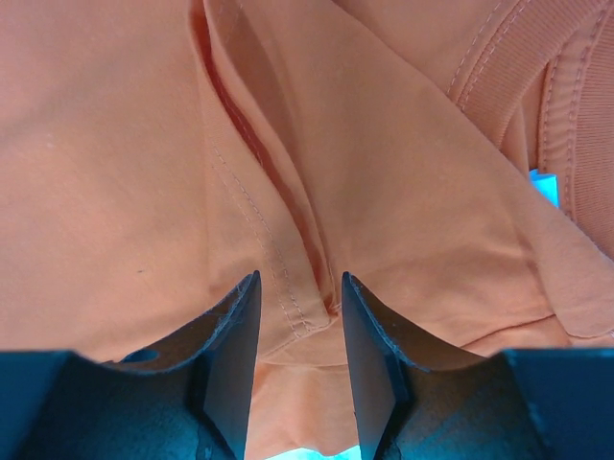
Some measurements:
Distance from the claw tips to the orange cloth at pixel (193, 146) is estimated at 2.8 inches.
